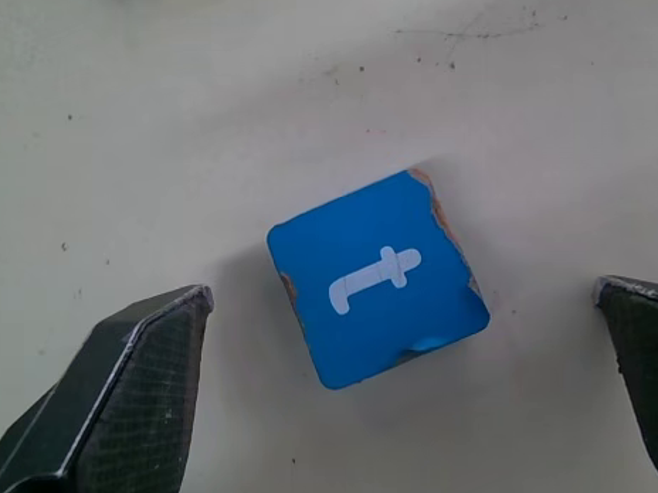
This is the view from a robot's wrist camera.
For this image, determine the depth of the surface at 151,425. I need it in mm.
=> 73 millimetres.
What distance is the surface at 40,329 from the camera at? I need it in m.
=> 0.114 metres.
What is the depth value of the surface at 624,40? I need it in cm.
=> Approximately 10.8 centimetres.
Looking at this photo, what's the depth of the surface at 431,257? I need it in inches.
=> The surface at 431,257 sits about 3.7 inches away.
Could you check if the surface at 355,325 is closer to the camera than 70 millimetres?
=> No
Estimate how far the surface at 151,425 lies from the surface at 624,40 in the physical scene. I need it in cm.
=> Around 10.9 centimetres, point to point.
